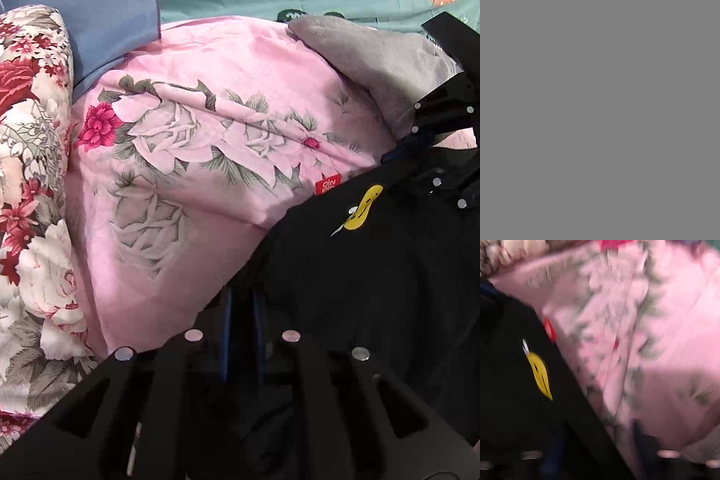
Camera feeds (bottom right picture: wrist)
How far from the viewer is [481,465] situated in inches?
2.16

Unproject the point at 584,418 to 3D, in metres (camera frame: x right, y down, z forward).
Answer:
(-0.012, 0.046, 0.123)

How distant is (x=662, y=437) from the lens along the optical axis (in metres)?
0.122

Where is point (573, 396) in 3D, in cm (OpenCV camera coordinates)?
(-2.1, 2.9, 13.0)

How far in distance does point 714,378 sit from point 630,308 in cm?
11.2

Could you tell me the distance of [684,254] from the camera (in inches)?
7.82

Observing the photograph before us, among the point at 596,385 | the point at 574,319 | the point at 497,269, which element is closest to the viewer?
the point at 596,385

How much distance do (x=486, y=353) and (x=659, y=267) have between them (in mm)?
237

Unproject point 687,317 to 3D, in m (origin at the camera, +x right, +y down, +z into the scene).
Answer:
(0.097, -0.050, 0.162)

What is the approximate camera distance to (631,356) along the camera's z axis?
149 millimetres

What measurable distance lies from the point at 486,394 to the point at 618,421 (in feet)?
0.434

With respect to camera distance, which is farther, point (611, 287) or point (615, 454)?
point (611, 287)

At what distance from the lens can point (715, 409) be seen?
123 mm

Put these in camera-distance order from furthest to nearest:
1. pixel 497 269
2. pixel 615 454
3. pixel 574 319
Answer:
1. pixel 497 269
2. pixel 574 319
3. pixel 615 454

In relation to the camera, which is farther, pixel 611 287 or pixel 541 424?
pixel 611 287

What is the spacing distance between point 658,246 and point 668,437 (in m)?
0.267

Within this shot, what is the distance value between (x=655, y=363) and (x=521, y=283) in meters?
0.199

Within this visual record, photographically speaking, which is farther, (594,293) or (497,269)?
(497,269)

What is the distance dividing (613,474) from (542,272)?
9.81 inches

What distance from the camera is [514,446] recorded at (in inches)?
4.61

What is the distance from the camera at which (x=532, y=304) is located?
176mm

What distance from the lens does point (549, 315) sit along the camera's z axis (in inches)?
6.62

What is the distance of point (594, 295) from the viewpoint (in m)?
0.176
